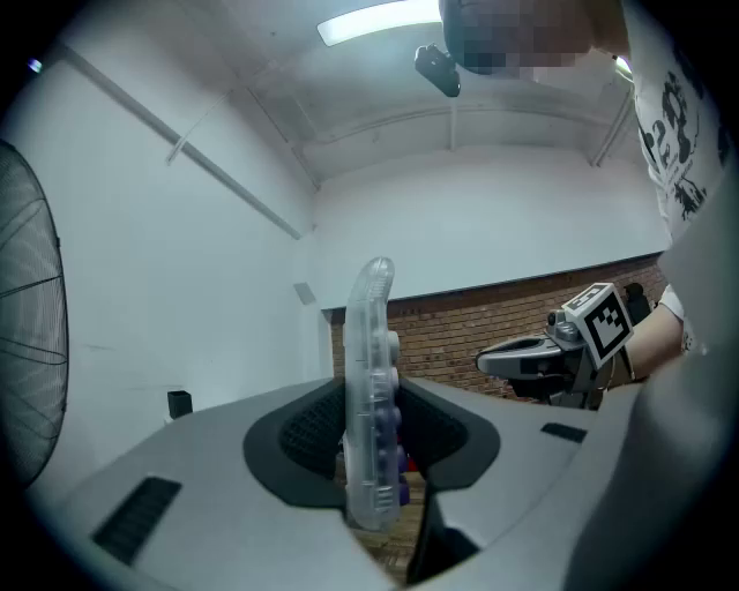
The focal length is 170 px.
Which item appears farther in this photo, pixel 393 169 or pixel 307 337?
pixel 393 169

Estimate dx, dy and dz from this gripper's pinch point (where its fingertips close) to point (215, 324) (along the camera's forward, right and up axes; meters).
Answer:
(0.765, -0.987, -0.135)

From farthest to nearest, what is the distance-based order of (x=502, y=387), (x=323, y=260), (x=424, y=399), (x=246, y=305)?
1. (x=323, y=260)
2. (x=502, y=387)
3. (x=246, y=305)
4. (x=424, y=399)

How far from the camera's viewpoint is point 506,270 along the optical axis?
1384mm

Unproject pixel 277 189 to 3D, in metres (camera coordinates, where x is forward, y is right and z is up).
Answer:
(1.461, -0.928, 1.053)

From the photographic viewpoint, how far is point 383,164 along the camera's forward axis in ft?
6.552

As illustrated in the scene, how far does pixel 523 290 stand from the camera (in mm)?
1419

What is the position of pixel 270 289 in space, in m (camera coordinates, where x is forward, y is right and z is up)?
(1.394, -0.871, 0.052)

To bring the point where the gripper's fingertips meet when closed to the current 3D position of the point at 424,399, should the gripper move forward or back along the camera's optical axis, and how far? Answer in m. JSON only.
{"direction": "back", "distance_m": 0.032}

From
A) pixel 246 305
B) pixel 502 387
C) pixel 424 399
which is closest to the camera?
pixel 424 399

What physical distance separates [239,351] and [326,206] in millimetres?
1920

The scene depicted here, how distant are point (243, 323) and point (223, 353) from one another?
0.846 ft

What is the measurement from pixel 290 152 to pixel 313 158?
1.089ft

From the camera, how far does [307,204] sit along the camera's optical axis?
77.79 inches

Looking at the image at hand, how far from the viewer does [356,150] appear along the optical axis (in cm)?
183.8

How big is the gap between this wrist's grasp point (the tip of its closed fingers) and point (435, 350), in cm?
163.9

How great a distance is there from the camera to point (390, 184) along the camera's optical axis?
188.8 cm

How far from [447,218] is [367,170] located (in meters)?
1.291

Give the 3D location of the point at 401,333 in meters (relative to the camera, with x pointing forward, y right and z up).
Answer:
(1.682, 0.300, -0.376)

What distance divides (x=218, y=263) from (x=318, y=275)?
1010 millimetres

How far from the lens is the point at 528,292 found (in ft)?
4.592

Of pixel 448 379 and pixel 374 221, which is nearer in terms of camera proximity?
pixel 448 379

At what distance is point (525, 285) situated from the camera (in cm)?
141.7

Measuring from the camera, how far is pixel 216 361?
32.74 inches

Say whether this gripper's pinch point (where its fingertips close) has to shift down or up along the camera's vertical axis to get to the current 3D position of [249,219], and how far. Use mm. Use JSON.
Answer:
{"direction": "up", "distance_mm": 685}

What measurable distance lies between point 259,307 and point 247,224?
2.270 ft
